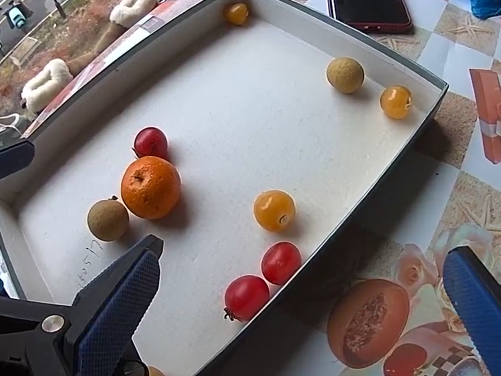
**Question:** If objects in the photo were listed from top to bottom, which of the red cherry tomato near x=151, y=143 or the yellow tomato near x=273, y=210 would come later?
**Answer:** the yellow tomato

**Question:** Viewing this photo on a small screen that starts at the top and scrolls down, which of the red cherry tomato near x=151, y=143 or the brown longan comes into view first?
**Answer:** the red cherry tomato

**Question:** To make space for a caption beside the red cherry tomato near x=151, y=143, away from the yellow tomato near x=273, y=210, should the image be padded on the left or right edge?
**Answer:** left

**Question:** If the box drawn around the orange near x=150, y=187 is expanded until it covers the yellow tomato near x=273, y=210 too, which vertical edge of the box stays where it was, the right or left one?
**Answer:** left

